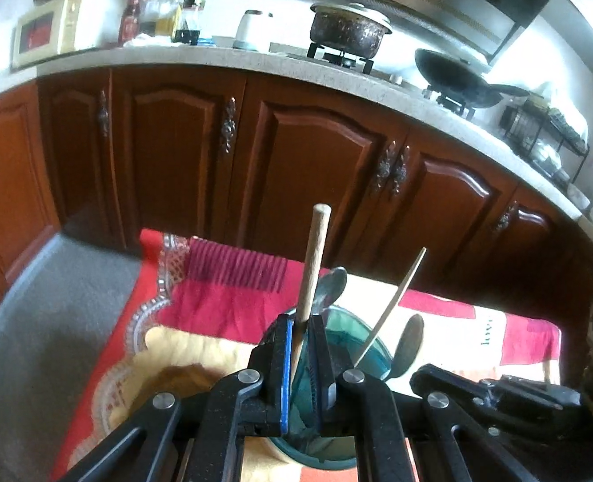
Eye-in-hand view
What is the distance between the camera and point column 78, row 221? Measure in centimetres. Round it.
85 cm

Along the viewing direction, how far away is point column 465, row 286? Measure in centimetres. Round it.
86 cm

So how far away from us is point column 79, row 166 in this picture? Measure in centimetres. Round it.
69 cm

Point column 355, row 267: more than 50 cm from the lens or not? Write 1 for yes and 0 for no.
1

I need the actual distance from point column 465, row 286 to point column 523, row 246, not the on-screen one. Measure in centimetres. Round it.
27 cm

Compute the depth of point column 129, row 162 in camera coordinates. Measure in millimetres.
688 mm

